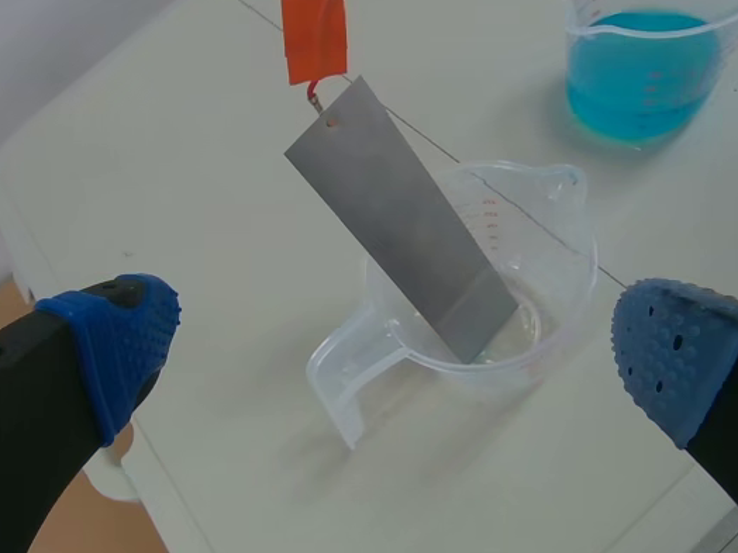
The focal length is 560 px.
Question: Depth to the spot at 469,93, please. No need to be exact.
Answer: 37 cm.

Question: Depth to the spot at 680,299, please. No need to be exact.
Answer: 9 cm.

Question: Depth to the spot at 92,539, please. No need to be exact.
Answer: 54 cm.

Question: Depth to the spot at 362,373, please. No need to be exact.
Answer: 24 cm.

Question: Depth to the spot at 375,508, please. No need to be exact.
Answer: 28 cm.

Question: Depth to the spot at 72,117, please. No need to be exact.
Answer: 46 cm.

